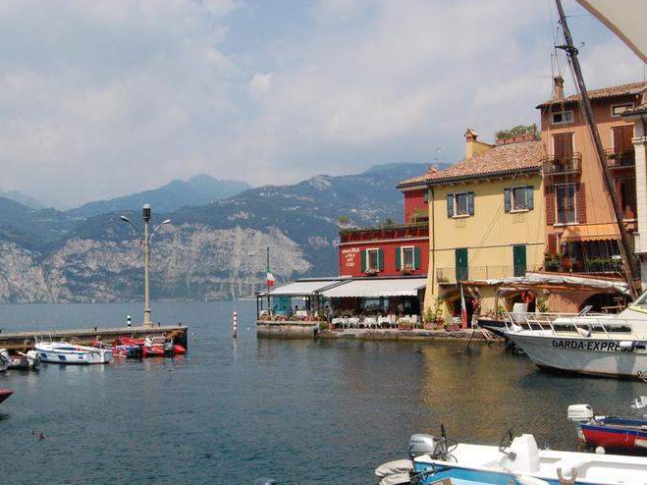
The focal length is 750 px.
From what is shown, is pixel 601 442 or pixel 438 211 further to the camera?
pixel 438 211

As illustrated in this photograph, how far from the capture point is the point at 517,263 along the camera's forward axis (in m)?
52.8

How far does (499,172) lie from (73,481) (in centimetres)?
4259

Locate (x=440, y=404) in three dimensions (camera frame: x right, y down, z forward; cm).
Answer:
(401, 559, 2563)

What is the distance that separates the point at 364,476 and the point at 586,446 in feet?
18.9

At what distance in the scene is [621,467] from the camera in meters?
13.0

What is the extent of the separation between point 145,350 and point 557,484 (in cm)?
3898

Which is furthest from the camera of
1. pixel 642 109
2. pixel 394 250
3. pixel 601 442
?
pixel 394 250

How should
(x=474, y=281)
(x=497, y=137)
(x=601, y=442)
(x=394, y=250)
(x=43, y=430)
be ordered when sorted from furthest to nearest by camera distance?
(x=497, y=137) > (x=394, y=250) > (x=474, y=281) > (x=43, y=430) > (x=601, y=442)

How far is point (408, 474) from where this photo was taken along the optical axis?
1271cm

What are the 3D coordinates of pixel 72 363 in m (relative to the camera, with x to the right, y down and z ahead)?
(-14.89, 7.18, 43.84)

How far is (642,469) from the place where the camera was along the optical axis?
42.3 ft

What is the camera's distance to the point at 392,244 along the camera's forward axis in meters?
63.6

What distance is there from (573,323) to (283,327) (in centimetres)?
3310

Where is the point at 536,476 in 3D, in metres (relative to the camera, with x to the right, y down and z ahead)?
(3.57, 3.92, 12.47)

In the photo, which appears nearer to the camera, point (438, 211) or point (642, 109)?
point (642, 109)

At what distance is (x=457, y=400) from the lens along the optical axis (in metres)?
26.7

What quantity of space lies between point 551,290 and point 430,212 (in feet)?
42.6

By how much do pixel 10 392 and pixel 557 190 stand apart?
125ft

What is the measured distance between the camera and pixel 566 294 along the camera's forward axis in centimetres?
4678

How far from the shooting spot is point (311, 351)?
162ft

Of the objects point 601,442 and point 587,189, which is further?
point 587,189

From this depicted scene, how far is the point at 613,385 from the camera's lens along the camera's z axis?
1186 inches
